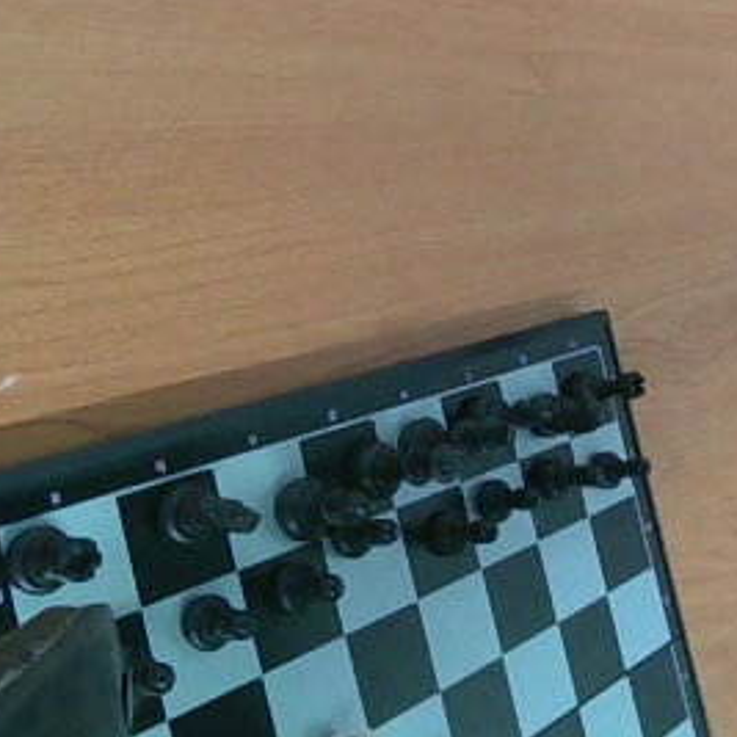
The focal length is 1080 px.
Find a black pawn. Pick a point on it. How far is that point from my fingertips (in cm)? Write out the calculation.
Where the fingertips would meet: pixel (484, 670), depth ≈ 9.5 cm
Black pawn: pixel (48, 558), depth ≈ 27.4 cm
Ahead = object depth − fingertip depth = 27.4 − 9.5 = 17.9 cm
Right of the fingertips ≈ -11.0 cm
Down from the fingertips ≈ 3.6 cm
Distance = √(ahead² + right² + down²) = √(17.9² + (-11.0)² + 3.6²) = 21.3 cm
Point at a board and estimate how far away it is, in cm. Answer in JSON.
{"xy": [531, 650], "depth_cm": 39.6}
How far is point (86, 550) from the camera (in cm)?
27.3
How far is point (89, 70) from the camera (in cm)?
33.5
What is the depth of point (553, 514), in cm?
41.8
